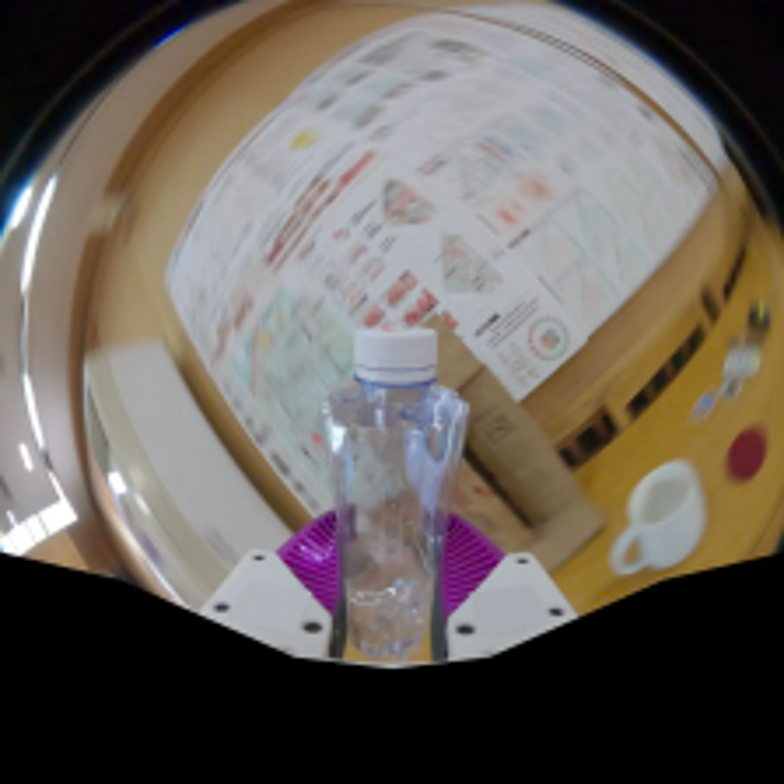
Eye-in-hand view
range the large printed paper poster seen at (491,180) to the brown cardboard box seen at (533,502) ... 64.0 cm.
